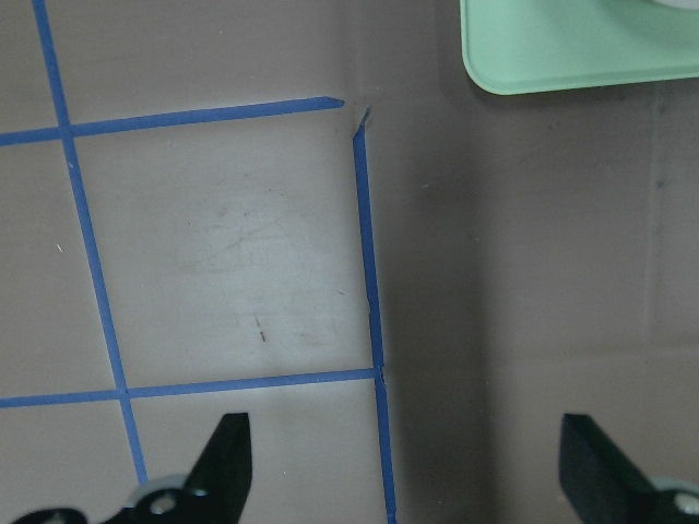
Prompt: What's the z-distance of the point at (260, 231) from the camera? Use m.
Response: 0.44 m

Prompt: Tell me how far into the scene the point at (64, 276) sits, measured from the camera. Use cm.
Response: 45 cm

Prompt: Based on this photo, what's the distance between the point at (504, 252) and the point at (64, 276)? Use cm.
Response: 39 cm

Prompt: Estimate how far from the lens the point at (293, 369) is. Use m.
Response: 0.47 m

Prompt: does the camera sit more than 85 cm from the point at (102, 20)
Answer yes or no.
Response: no

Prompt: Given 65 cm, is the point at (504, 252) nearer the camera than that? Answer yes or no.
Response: yes

